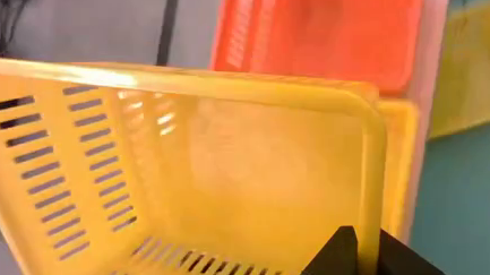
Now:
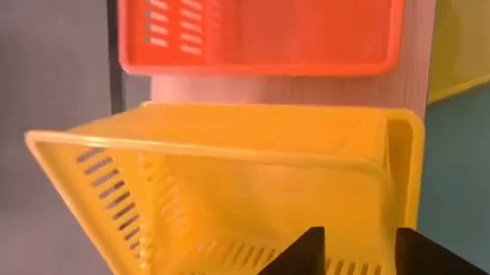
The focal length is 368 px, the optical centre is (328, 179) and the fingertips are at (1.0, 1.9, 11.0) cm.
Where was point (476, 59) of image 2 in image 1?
[473, 107]
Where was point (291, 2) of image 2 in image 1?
[333, 42]
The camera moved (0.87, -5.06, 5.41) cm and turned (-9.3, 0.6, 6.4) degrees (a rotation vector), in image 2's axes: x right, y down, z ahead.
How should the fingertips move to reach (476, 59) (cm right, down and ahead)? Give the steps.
Match in image 1: (473, 107)
Lens distortion: small
Corrected for the turn = (473, 107) rotated by (9.3, -0.6, -6.4) degrees = (463, 26)
Parallax in y = 26 - 59 = -33 px
Pixels from centre = 26 - 179 = -153 px
Depth = (focal length * move down - pixels from centre * move ahead) / parallax = (368 * (-5.06) - (-153) * 5.41) / (-33) = (-1862.08 - (-827.73)) / (-33) = -1034.35 / (-33) = 31.3 cm
Right of the camera ≈ 12.7 cm
Down from the camera ≈ -10.3 cm
From the fingertips = (right, down, depth) - fingertips = (12.7, -10.3, 31.3) - (1.0, 1.9, 11.0) = (11.7, -12.2, 20.3) cm
Is that point where the fingertips would close? no
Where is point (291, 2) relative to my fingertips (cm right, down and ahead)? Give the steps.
Match in image 1: (333, 42)
Lens distortion: small
Corrected for the turn = (333, 42) rotated by (9.3, -0.6, -6.4) degrees = (309, -30)
Parallax in y = -30 - 2 = -32 px
Pixels from centre = -30 - 179 = -209 px
Depth = (focal length * move down - pixels from centre * move ahead) / parallax = (368 * (-5.06) - (-209) * 5.41) / (-32) = (-1862.08 - (-1130.69)) / (-32) = -731.39 / (-32) = 22.9 cm
Right of the camera = (x - centre x) * depth / focal length = (291 - 328) * 22.9 / 368 = -2.3 cm
Down from the camera = (y - centre y) * depth / focal length = (2 - 179) * 22.9 / 368 = -11.0 cm
From the fingertips = (right, down, depth) - fingertips = (-2.3, -11.0, 22.9) - (1.0, 1.9, 11.0) = (-3.3, -12.9, 11.9) cm
Is that point where the fingertips would close? no
